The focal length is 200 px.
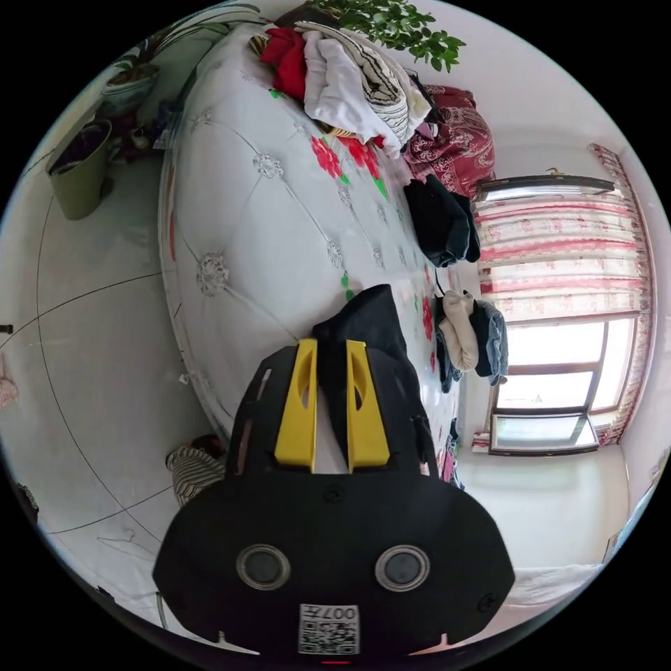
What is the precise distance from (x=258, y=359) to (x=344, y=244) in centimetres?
16.8

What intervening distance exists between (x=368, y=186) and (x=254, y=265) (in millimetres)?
305

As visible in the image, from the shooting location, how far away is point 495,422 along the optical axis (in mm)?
1649

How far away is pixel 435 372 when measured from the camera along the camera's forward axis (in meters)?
0.647

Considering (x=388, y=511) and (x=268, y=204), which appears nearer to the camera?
(x=388, y=511)

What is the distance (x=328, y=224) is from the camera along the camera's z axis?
0.646 ft

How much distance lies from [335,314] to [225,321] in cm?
10.8

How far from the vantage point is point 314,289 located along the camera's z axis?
175 millimetres

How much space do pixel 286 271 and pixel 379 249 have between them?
0.211 m

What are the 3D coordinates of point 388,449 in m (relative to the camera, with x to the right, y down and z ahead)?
(0.018, 0.040, 0.064)

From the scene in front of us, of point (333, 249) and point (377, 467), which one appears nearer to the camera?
point (377, 467)

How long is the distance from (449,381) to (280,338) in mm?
798

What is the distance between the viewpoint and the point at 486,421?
5.636ft

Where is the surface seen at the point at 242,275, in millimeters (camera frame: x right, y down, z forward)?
(-69, -47, 129)

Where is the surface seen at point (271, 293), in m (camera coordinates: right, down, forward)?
(-0.051, -0.036, 0.143)

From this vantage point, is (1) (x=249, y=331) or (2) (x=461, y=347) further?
(2) (x=461, y=347)

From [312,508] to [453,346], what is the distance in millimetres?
718

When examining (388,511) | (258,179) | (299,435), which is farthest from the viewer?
(258,179)

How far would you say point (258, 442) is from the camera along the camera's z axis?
6.4 cm

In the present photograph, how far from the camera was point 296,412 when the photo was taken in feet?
0.249

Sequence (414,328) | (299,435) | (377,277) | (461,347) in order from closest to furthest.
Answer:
(299,435), (377,277), (414,328), (461,347)

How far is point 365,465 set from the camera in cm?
6.1

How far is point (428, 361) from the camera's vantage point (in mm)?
554
